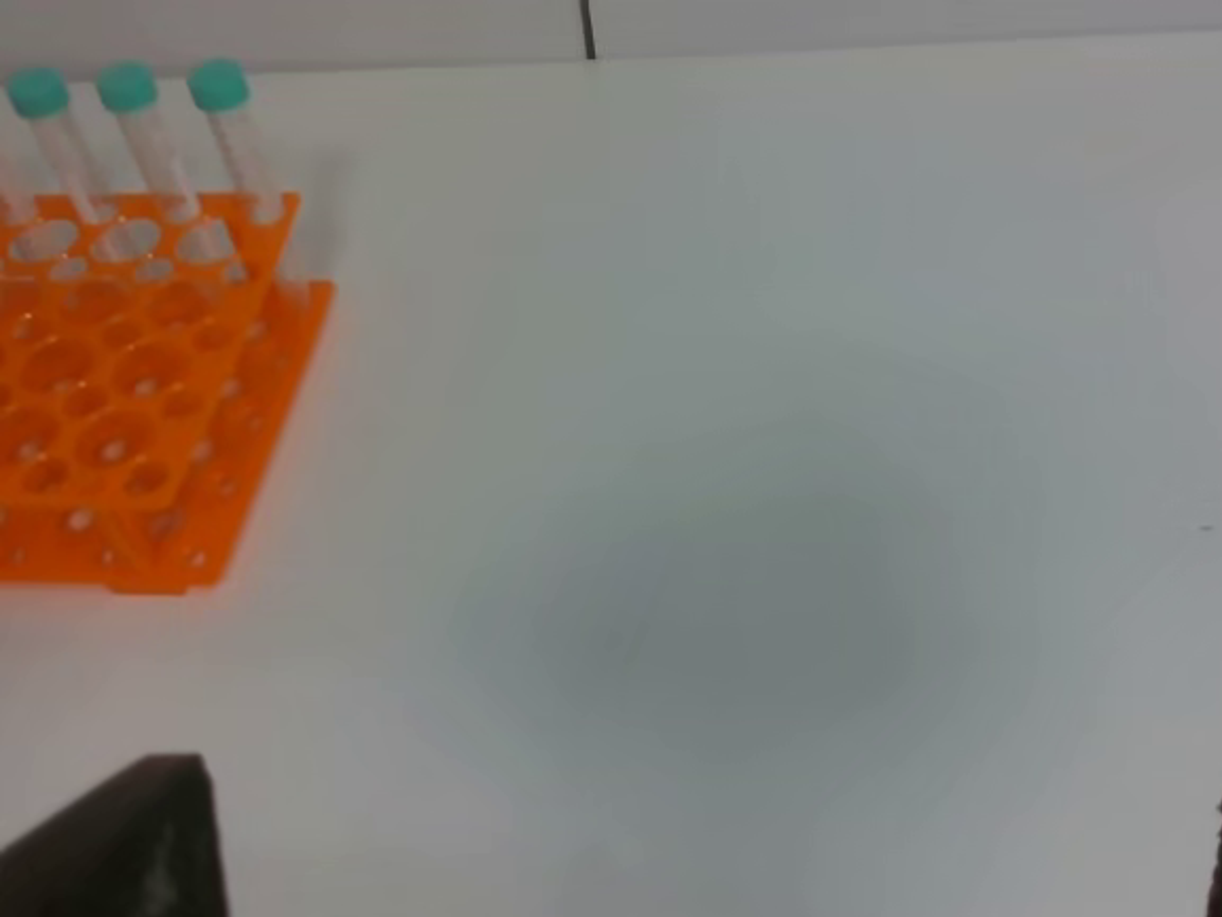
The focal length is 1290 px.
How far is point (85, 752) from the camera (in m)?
0.420
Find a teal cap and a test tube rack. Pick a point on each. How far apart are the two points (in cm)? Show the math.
Teal cap: at (219, 85), depth ≈ 46.7 cm
Test tube rack: at (153, 365), depth ≈ 47.4 cm
Difference across the image ≈ 10.3 cm
Depth difference = 47.4 - 46.7 = 0.7 cm
Distance = √(difference across the image² + depth difference²) = √(10.3² + 0.7²) = 10.3 cm
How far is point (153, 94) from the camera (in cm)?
47.8
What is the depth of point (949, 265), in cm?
55.5
